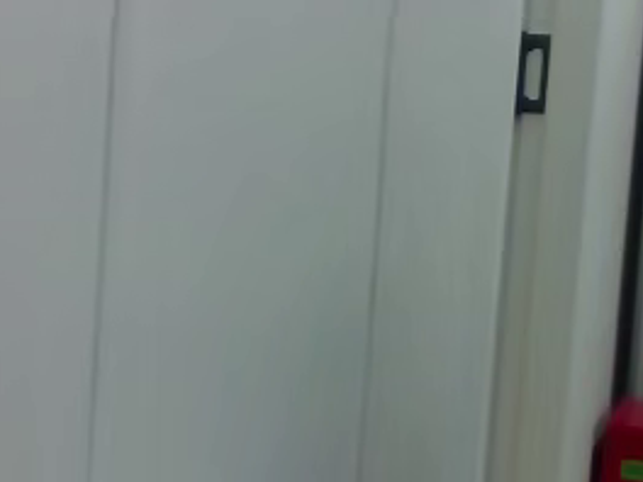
Range to the surface at <556, 441>? Round it. about 188 cm
Which of the surface at <186, 25> and the surface at <532, 295> is at the greater distance from the camera? the surface at <532, 295>
Camera-to-surface at <342, 191> range? Round it. about 78 cm
Is the surface at <403, 27> or the surface at <91, 290> the nearer one? the surface at <91, 290>
What's the depth to the surface at <632, 312>? Round it. about 257 cm
I want to know how far the surface at <91, 290> is from the surface at <556, 441>. Round it. about 143 cm
Please compute the straight-line distance between the surface at <632, 312> and the surface at <403, 27>. Round it. about 178 cm
